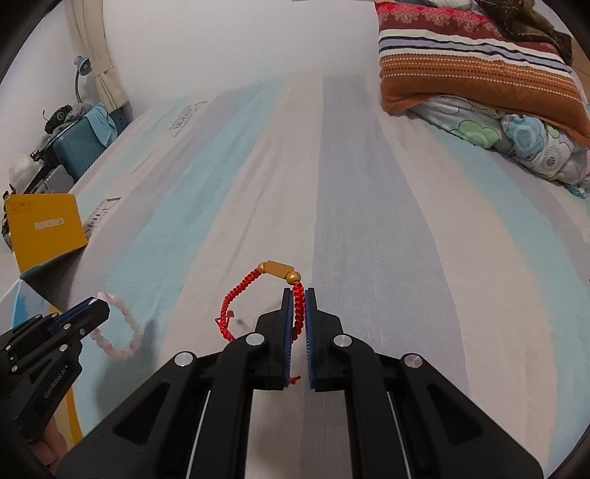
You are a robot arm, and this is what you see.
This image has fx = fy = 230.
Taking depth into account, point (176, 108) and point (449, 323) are 114.0 centimetres apart.
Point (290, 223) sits 29.3 centimetres from the camera.
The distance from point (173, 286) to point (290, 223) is 16.9 centimetres.
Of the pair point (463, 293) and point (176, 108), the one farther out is point (176, 108).
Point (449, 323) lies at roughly 17.8 centimetres from the camera.
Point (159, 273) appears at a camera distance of 25.6 centimetres.
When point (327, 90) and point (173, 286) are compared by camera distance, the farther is point (327, 90).
